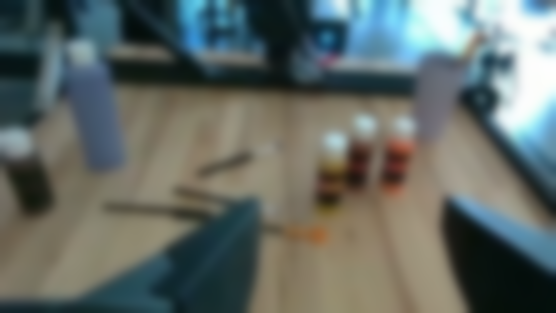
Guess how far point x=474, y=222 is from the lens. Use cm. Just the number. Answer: 8.8
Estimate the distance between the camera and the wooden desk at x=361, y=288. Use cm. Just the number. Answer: 40.6
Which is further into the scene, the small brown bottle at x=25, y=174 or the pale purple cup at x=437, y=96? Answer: pale purple cup
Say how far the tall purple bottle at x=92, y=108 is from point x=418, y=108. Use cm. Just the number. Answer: 46.4
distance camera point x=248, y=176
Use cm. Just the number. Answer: 55.2
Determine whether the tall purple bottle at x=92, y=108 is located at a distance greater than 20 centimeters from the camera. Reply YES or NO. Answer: YES
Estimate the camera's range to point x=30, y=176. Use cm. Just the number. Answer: 45.4
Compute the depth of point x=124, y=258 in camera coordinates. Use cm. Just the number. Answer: 43.4
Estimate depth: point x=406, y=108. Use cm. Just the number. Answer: 73.4
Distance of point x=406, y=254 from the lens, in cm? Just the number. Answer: 44.3
